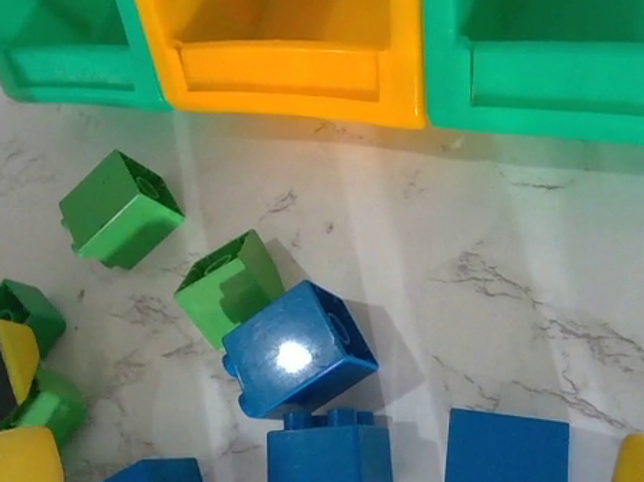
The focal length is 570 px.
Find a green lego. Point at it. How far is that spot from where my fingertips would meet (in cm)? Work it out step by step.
Where the fingertips would meet: at (337, 462), depth ≈ 9.3 cm
Green lego: at (122, 210), depth ≈ 24.0 cm
Forward = object depth - fingertip depth = 24.0 - 9.3 = 14.7 cm
Right of the fingertips ≈ -9.1 cm
Down from the fingertips ≈ -5.1 cm
Total distance = sqrt(forward^2 + right^2 + down^2) = sqrt(14.7^2 + (-9.1)^2 + (-5.1)^2) = 18.0 cm
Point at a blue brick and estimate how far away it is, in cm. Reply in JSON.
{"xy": [300, 350], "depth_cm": 18.6}
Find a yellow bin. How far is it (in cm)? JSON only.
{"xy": [278, 2], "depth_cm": 27.6}
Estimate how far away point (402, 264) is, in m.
0.21
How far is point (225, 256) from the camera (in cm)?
23.0
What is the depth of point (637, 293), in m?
0.18
